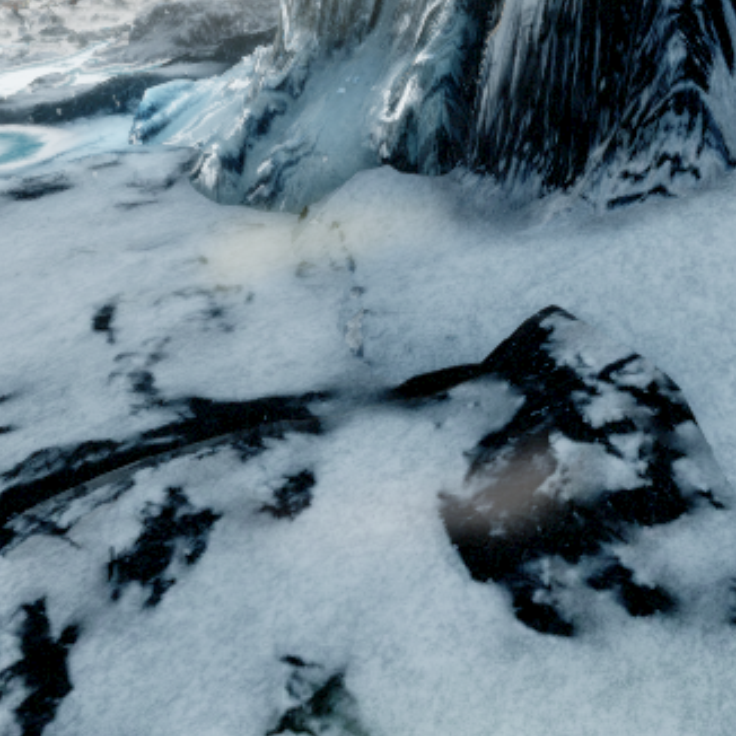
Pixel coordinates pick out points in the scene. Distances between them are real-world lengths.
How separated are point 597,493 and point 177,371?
3845 millimetres

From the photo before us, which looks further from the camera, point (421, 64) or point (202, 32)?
point (202, 32)

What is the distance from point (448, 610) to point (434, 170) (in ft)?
20.0

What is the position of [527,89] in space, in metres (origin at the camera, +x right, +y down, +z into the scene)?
(1.64, -2.89, 7.43)

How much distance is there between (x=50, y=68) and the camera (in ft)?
83.7

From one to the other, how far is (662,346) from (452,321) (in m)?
1.78

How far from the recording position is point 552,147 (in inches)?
287

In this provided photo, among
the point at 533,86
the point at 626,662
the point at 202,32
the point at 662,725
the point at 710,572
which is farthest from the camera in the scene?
the point at 202,32

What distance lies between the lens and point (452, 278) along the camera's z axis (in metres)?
6.94

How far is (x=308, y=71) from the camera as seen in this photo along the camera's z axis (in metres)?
10.7

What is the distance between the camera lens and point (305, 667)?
3668mm

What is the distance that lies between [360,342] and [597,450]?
2.69 meters

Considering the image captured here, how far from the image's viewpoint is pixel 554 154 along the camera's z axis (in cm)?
727

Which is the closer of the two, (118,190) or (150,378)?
(150,378)

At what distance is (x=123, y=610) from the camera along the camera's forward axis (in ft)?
12.9

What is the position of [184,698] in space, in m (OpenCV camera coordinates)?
(-0.90, 1.61, 3.55)

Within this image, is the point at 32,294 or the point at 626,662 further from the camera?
the point at 32,294

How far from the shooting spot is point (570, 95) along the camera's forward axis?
6.95m

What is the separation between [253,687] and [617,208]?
199 inches

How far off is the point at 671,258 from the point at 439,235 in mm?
2840

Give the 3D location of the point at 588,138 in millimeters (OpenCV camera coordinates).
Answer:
(2107, -2206, 6913)

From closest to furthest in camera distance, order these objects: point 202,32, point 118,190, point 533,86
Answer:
point 533,86 < point 118,190 < point 202,32

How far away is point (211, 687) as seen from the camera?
3.59m
